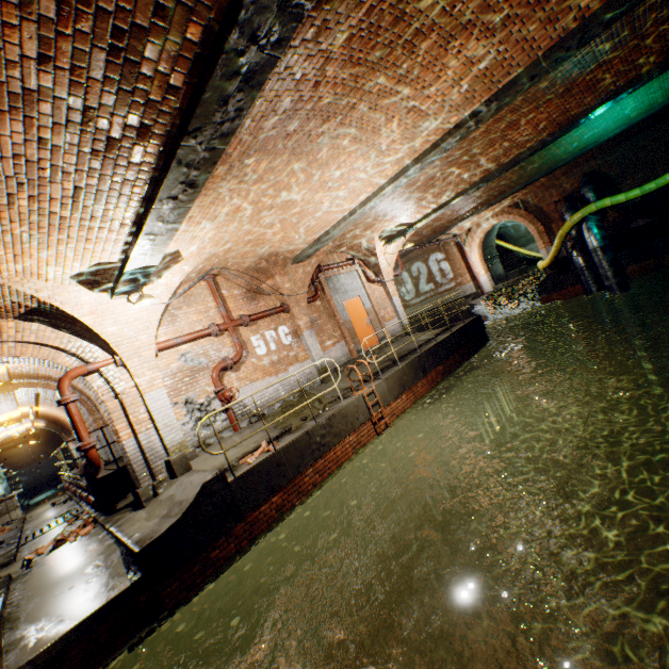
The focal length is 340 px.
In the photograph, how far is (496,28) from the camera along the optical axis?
183 inches

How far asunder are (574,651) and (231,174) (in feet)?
33.5

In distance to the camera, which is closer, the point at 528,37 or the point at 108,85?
the point at 108,85

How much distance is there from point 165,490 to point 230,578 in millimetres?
2718

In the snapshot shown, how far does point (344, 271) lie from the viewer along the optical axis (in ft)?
44.3

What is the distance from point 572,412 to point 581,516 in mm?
6056

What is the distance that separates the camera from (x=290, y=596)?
662 cm

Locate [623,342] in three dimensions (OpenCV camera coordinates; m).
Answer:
(12.81, 0.35, 15.10)

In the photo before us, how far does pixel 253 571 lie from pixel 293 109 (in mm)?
7620

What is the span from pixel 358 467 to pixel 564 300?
14.5 meters

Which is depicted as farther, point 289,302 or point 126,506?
point 289,302

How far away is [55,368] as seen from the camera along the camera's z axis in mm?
7575

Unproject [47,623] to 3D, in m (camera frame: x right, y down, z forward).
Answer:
(-4.13, 4.16, 4.93)

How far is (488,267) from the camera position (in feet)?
77.6

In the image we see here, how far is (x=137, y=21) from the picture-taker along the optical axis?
2615 mm

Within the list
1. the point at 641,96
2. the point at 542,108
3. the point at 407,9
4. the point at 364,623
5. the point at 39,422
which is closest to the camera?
the point at 407,9

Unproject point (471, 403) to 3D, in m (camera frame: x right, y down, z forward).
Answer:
(5.11, 2.56, 12.75)

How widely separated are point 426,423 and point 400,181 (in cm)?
711

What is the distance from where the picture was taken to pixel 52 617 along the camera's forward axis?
16.5 feet

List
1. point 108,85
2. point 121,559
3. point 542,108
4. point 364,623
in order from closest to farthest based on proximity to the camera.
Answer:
point 108,85
point 121,559
point 364,623
point 542,108

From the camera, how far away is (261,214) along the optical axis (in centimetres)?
737

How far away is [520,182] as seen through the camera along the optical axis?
46.8 ft

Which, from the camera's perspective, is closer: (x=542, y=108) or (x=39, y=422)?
(x=542, y=108)
